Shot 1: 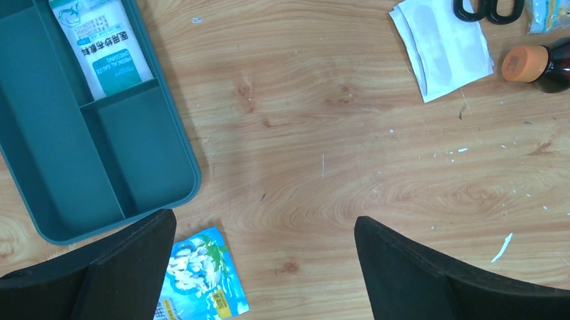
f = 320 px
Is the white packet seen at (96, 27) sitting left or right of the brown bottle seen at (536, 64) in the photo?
left
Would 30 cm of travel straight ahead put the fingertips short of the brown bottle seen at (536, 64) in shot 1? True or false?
False.
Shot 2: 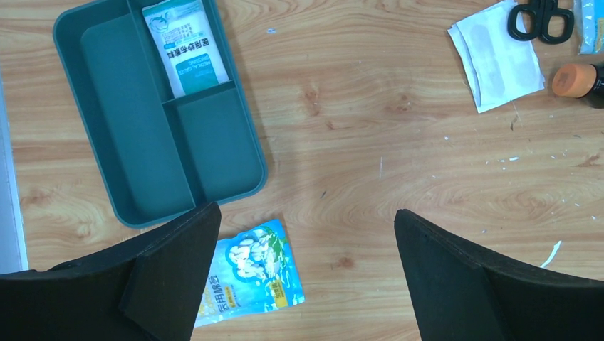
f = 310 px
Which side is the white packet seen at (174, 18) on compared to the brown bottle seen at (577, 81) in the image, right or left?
left
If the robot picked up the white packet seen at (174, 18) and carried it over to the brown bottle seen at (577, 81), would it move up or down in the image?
down
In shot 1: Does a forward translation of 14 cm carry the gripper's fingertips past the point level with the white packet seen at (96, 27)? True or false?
False.
